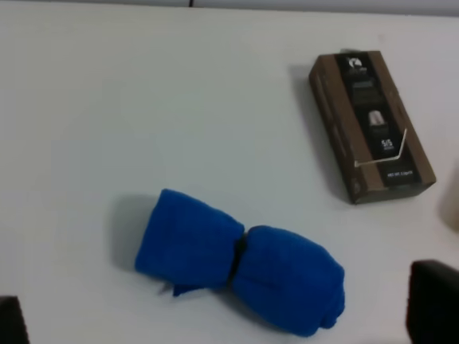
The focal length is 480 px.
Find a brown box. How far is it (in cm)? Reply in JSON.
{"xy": [383, 162], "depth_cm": 42.1}
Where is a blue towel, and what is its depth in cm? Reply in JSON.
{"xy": [196, 248], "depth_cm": 34.5}
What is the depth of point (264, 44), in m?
0.526
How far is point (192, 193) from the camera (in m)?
0.419
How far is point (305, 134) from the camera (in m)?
0.470
